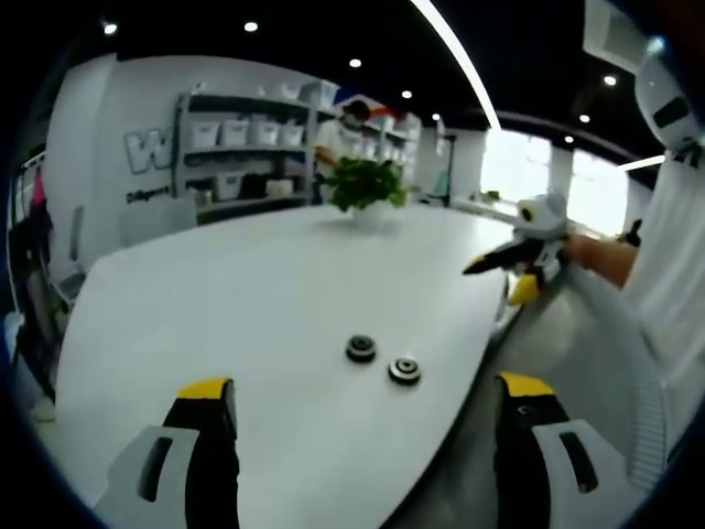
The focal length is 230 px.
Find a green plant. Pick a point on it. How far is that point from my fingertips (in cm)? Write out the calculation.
Where the fingertips would meet: pixel (365, 381), depth ≈ 11.6 cm
Green plant: pixel (360, 182), depth ≈ 87.3 cm
Ahead = object depth − fingertip depth = 87.3 − 11.6 = 75.7 cm
Right of the fingertips ≈ 0.2 cm
Down from the fingertips ≈ -40.7 cm
Straight-line distance = √(ahead² + right² + down²) = √(75.7² + 0.2² + (-40.7)²) = 85.9 cm
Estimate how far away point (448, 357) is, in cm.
31.8
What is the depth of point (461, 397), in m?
0.248
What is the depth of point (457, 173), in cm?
467.0
